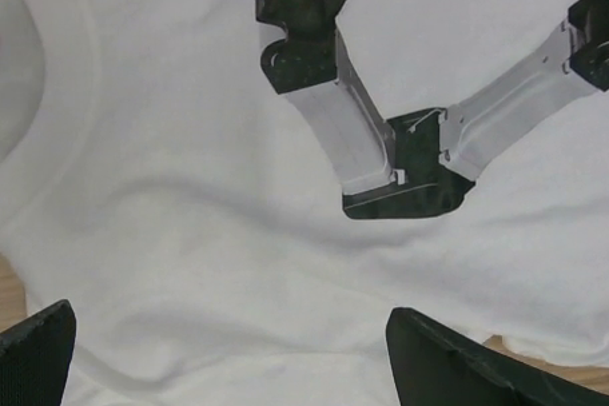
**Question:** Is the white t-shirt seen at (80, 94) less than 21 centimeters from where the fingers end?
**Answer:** Yes.

